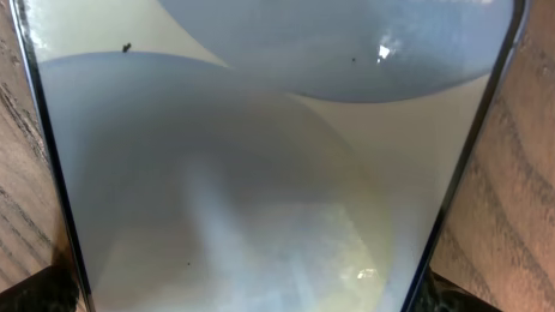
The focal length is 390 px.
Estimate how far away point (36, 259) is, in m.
0.093
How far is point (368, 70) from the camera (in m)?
0.064
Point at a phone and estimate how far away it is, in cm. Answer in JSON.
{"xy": [264, 75], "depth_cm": 6.4}
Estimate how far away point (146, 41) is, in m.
0.061
